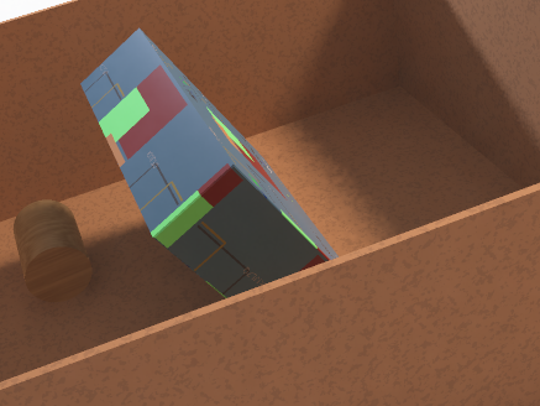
From this vantage point, how far off is the cylinder at (51, 251)? Tell me briefly.
Close to 25 inches.
Quick one: the box at (198, 175) or the surface at (289, 60), which is farther out from the camera? Tell me briefly.
The surface at (289, 60), by depth.
Let me know the depth of the surface at (413, 89). Tell me briefly.
Roughly 32 inches from the viewpoint.
Depth of the surface at (352, 57) from the viewer? Answer in a sentence.
It's about 31 inches away.
Find the distance between the surface at (9, 302) and the camera. Tell me briefly.
Maybe 26 inches.
What depth does the camera see the surface at (188, 10) at? Tell me briefly.
About 28 inches from the camera.
Nearer to camera: the surface at (53, 401), or the surface at (281, 16)? Tell me briefly.
The surface at (53, 401), I think.
